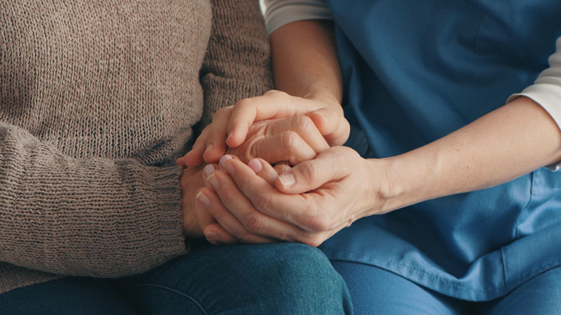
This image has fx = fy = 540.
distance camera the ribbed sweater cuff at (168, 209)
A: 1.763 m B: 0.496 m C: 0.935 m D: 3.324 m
B: 0.496 m
